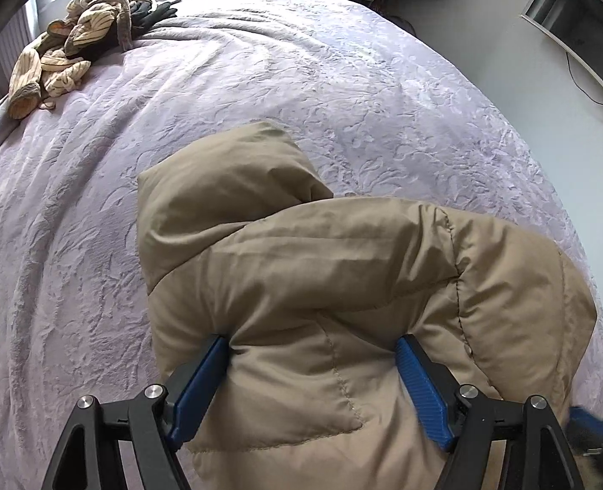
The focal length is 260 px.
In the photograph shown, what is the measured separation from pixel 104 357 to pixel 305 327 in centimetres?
16.7

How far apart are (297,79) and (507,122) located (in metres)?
0.380

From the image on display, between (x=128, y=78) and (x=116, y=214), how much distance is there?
0.302 meters

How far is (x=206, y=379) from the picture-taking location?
8.9cm

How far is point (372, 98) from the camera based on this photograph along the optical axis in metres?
0.304

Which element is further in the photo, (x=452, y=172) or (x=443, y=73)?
(x=443, y=73)

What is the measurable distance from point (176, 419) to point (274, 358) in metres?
0.055

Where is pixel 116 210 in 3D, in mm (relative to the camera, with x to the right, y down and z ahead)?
(-167, -34, 193)

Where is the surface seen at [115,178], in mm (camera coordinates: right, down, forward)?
(-184, -69, 205)

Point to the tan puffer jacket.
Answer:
(332, 276)

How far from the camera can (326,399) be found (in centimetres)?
9.5

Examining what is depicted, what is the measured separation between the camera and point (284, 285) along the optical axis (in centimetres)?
11.0

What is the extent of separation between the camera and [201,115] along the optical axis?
250 millimetres

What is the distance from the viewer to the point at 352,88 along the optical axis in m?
0.310

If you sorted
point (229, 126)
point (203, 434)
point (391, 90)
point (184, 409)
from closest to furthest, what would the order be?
point (184, 409) < point (203, 434) < point (229, 126) < point (391, 90)

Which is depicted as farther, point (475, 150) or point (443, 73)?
point (443, 73)

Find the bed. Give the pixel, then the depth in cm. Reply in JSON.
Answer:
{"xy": [353, 84], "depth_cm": 31.5}

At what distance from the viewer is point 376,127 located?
0.893 ft

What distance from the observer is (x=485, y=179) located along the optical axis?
0.866ft
